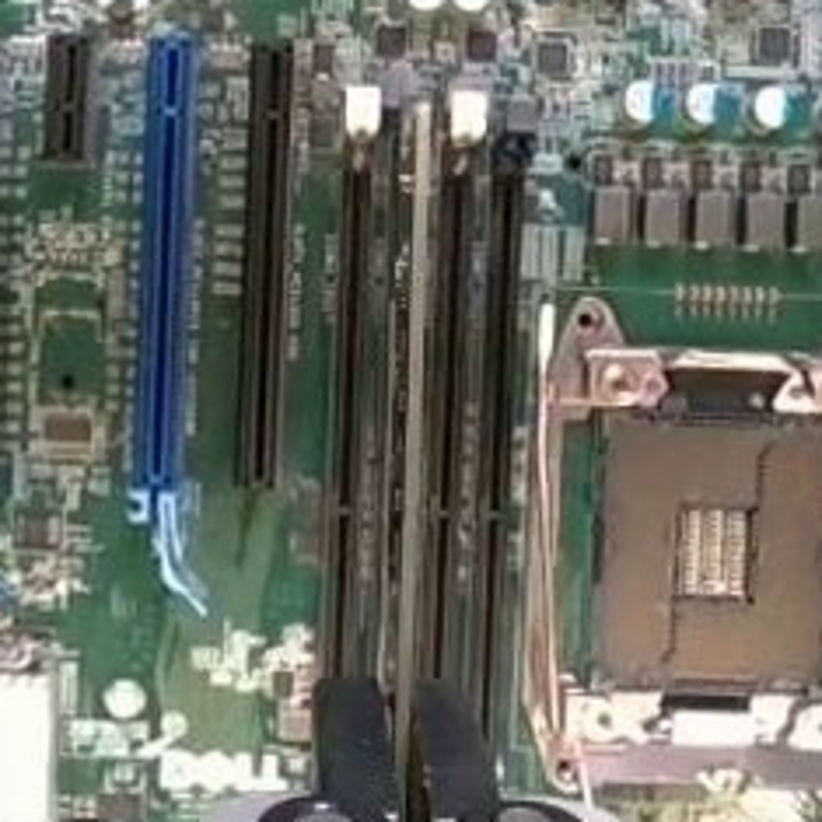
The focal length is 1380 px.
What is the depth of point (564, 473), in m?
0.283
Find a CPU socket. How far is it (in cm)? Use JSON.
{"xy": [725, 540], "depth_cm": 28.4}
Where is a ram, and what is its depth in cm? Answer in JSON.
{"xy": [414, 383], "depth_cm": 28.0}
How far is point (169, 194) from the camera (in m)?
0.275
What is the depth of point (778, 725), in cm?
28.3
